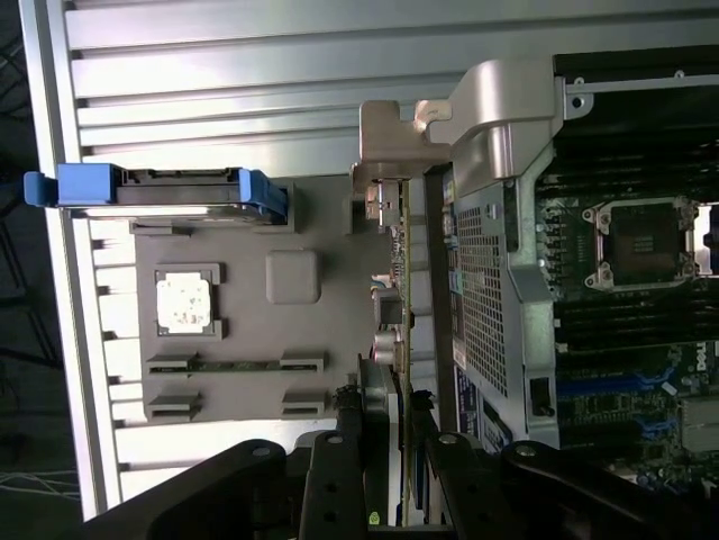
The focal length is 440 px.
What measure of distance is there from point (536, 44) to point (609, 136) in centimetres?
10.1

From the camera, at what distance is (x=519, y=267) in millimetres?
232

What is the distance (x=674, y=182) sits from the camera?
0.365m

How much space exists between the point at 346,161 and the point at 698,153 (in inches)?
11.50

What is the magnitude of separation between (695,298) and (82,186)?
1.495 ft

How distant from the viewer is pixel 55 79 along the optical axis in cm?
37.7

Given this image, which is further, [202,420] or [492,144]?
[202,420]

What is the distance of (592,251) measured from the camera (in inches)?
14.43

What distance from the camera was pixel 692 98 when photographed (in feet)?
0.806

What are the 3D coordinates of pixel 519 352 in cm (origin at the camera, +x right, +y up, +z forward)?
(8.2, -3.9, 22.4)

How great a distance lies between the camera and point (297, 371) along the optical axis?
36.0cm

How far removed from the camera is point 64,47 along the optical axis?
0.373m

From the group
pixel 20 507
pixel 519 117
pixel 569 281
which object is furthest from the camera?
pixel 20 507

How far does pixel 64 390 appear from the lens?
121.8cm

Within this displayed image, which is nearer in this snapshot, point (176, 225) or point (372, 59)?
point (176, 225)

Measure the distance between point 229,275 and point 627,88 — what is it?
1.005 ft

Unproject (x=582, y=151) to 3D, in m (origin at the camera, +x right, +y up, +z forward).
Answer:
(0.184, 0.102, 0.360)
